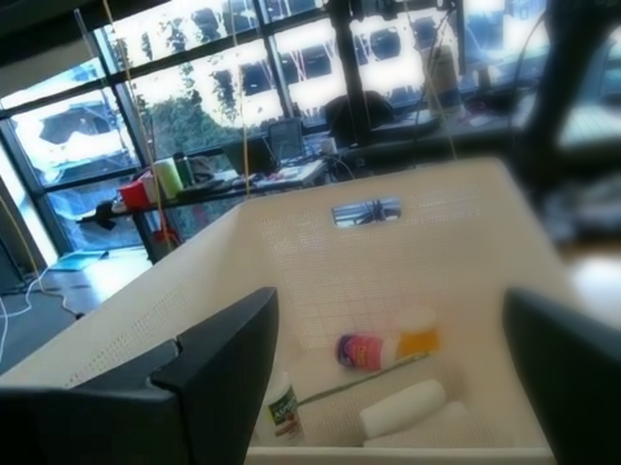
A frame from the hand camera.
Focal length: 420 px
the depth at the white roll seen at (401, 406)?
0.37 m

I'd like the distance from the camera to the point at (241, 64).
3.40 m

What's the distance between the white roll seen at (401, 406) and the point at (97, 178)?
4.38 m

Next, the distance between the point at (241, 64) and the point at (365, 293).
3.28 m

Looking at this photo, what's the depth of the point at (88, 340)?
0.31 m

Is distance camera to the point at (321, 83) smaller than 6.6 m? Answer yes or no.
Yes

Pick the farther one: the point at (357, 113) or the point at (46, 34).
The point at (46, 34)

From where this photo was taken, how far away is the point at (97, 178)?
4.15 m

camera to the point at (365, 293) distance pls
0.50 m

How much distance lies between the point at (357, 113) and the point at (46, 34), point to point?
3.63 m

